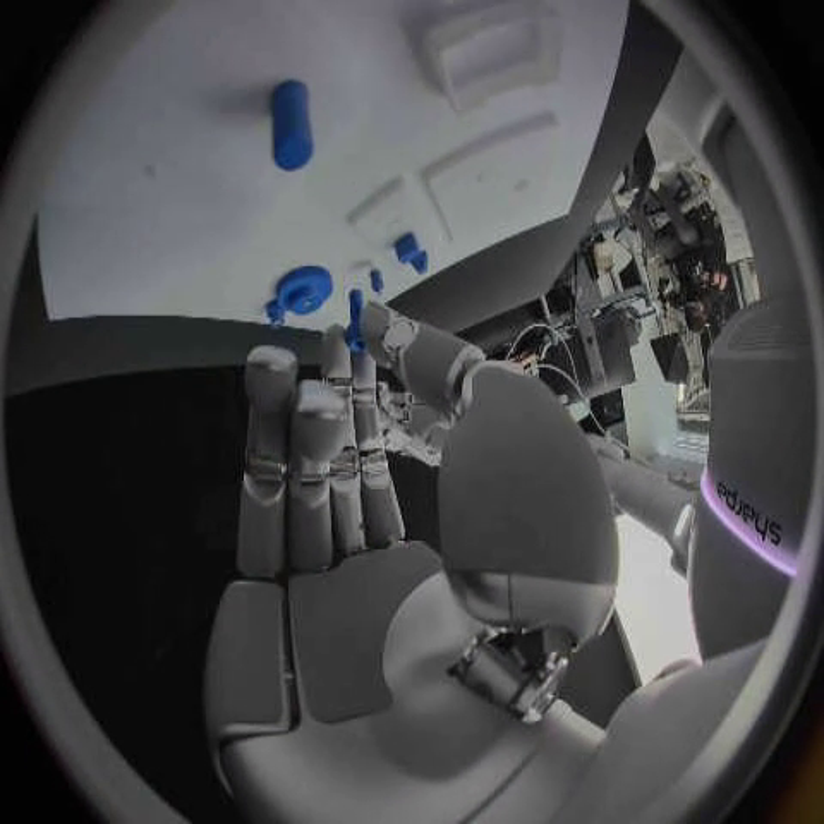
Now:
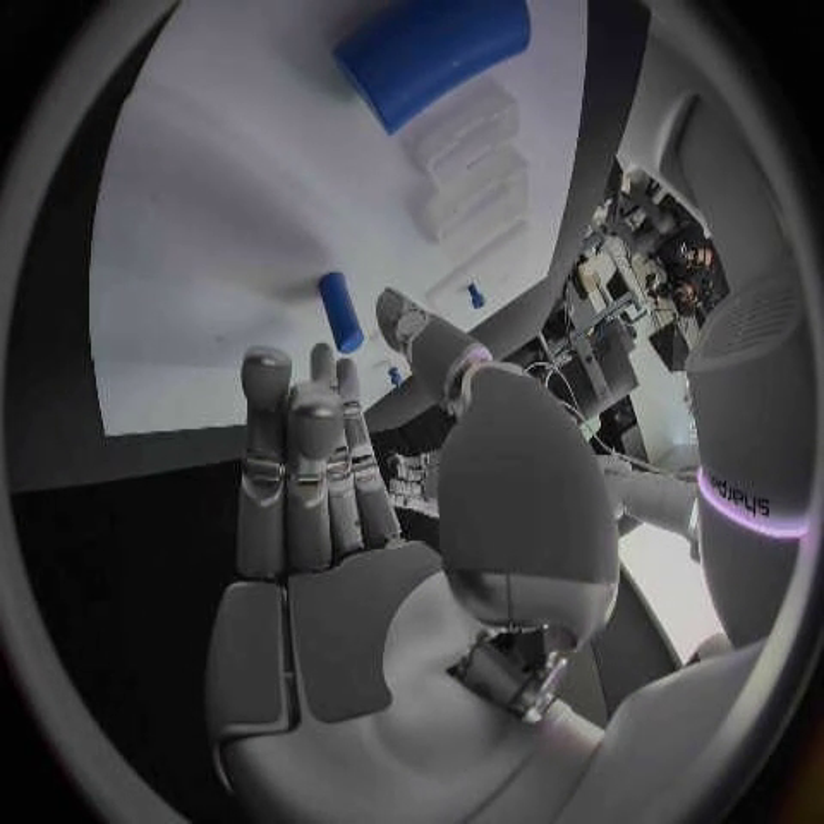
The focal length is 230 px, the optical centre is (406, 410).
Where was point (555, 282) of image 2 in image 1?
[571, 232]
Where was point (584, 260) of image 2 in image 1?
[602, 239]
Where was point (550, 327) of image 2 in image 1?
[554, 297]
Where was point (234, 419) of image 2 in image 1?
[184, 303]
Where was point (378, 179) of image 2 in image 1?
out of view
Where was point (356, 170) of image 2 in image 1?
out of view
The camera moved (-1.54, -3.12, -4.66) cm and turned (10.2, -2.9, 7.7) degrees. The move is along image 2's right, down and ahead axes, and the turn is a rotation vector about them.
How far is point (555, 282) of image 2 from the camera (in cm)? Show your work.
Match in image 1: (571, 232)
Lens distortion: too large to triangulate
Estimated depth ≈ 33.1 cm
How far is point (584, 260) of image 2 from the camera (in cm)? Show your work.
Match in image 1: (602, 239)
Lens distortion: too large to triangulate
Estimated depth ≈ 98.3 cm
